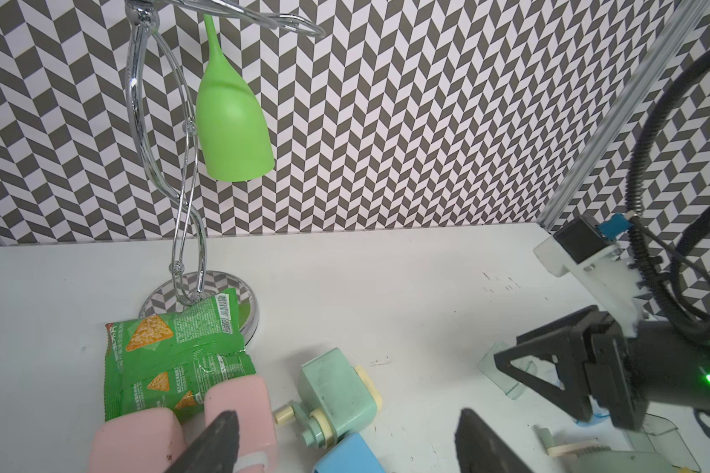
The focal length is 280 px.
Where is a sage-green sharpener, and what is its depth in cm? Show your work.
Location: (340, 404)
Opposite edges: (303, 439), (357, 366)
Apparent size = √((357 − 303)² + (439 − 366)²) = 91 px
Actual size ≈ 9.3 cm
Depth = focal length × actual size / apparent size = 280 × 9.3 / 91 = 28.6 cm
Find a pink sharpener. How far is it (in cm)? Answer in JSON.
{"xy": [240, 394], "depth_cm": 25.6}
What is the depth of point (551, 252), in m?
0.247
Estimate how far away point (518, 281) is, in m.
0.604
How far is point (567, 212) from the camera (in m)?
0.764
